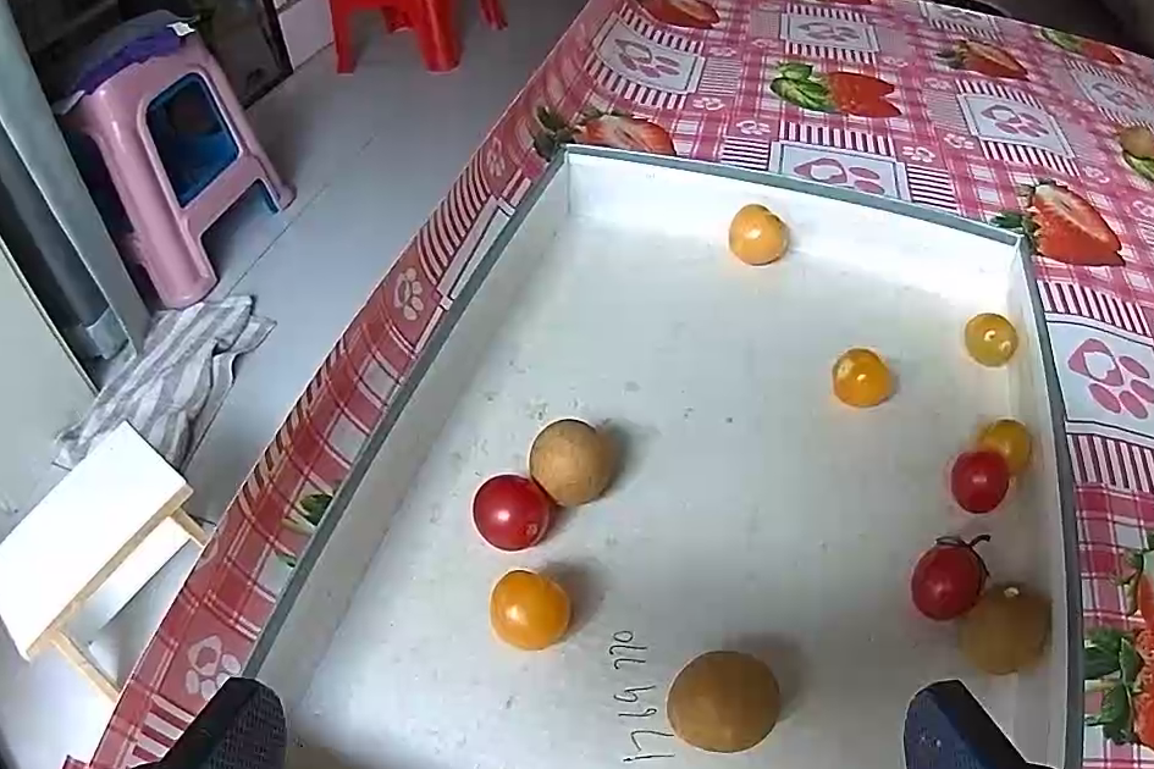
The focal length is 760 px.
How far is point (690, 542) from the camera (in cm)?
22.7
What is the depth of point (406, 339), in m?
0.27
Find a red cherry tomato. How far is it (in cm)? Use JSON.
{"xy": [508, 507], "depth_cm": 21.5}
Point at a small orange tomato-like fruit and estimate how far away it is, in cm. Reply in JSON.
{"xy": [861, 380], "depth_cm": 24.7}
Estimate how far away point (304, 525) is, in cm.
22.1
